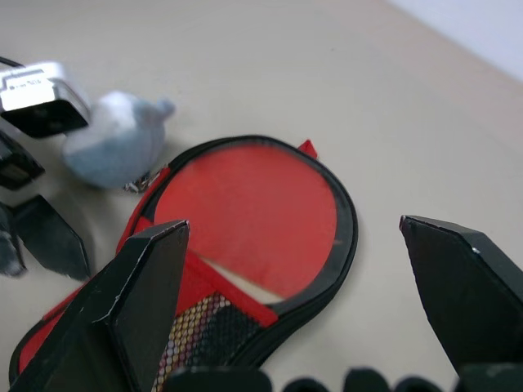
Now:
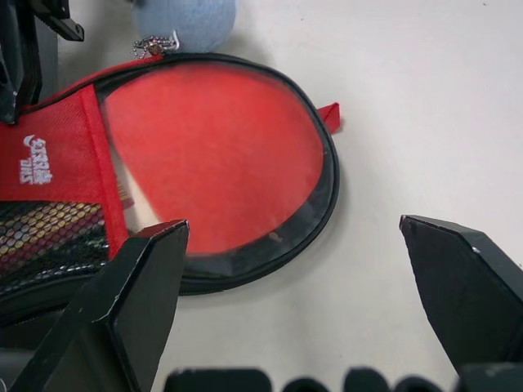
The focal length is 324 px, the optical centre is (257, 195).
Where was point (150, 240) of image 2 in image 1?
on the gripper
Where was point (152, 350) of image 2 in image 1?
on the gripper
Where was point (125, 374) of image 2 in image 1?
on the gripper
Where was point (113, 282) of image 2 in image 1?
on the gripper
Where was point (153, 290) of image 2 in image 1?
on the gripper
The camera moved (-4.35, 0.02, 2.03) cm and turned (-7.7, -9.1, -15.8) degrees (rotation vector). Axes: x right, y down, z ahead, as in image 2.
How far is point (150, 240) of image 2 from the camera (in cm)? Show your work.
Same point in image 1: it moves with the camera, so can't triangulate
Depth by eye ≈ 7.7 cm
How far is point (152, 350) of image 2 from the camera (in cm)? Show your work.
Same point in image 1: it moves with the camera, so can't triangulate
Depth by eye ≈ 7.2 cm
